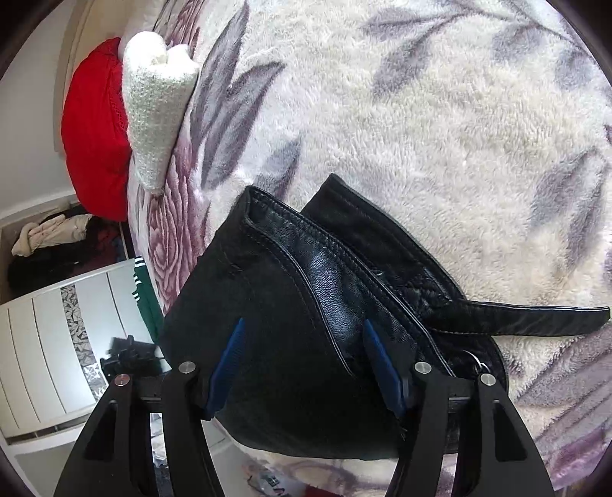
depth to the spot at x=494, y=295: 0.11 m
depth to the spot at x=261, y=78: 0.19 m
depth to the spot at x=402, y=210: 0.14 m
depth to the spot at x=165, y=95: 0.25 m
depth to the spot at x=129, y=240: 1.60 m
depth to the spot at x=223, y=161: 0.25 m
